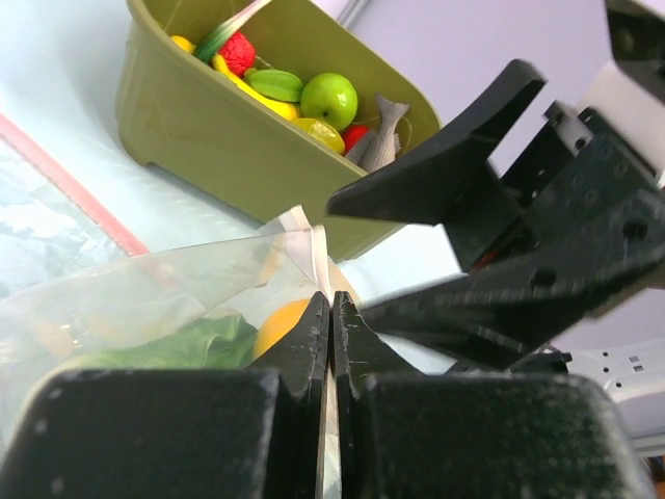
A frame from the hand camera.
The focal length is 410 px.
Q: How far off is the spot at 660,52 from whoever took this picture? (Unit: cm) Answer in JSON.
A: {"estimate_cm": 15.3}
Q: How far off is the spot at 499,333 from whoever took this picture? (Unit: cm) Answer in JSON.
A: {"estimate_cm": 17.5}
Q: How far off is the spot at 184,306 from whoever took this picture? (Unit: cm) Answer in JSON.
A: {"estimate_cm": 33.0}
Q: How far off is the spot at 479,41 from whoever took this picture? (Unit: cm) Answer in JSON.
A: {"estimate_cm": 73.6}
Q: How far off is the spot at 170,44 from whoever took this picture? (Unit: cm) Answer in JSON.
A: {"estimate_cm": 32.5}
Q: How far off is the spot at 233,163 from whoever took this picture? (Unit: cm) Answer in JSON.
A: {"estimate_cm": 41.2}
